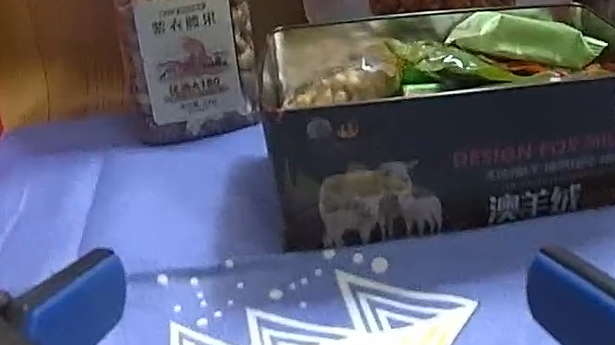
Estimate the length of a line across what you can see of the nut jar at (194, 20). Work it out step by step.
Actual span ≈ 8.9 cm
Edges: (119, 33), (248, 12)
Apparent span = √((248 - 119)² + (33 - 12)²) = 131 px
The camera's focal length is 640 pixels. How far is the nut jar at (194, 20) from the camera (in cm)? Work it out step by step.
Depth = focal length × actual span / apparent span = 640 × 8.9 / 131 = 43.5 cm
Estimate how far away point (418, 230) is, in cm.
31.2
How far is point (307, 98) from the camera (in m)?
0.363
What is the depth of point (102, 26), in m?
0.497
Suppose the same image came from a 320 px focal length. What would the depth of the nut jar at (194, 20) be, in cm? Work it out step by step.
Depth = focal length × actual span / apparent span = 320 × 8.9 / 131 = 21.7 cm
